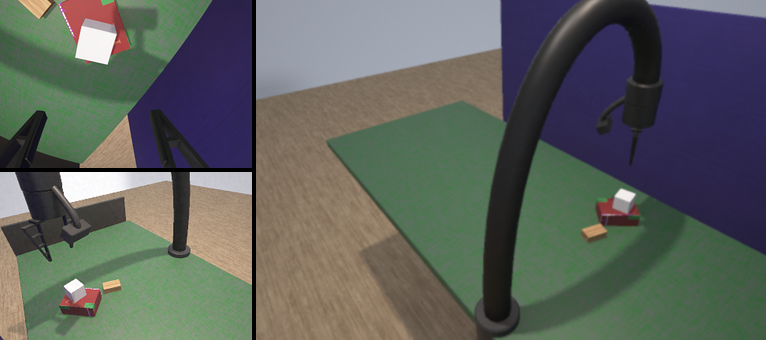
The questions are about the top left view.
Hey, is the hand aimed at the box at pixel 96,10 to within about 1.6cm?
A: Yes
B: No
B
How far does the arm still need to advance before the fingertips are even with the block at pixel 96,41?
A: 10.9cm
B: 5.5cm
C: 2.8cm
A
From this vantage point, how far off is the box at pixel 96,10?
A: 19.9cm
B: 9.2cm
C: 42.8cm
A
